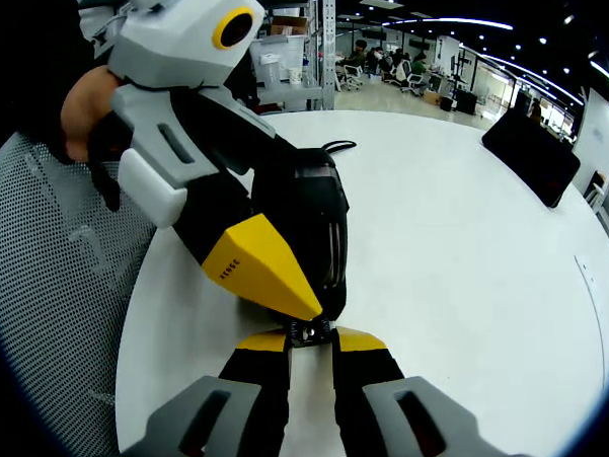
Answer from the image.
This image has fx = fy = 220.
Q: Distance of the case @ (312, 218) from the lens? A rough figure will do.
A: About 9 cm.
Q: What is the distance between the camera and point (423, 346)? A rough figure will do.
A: Depth: 11 cm.
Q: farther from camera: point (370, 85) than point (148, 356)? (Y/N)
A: Y
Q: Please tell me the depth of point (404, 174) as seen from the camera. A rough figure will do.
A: About 24 cm from the camera.
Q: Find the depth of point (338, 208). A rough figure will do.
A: Roughly 9 cm.
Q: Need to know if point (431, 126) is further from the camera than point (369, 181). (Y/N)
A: Y
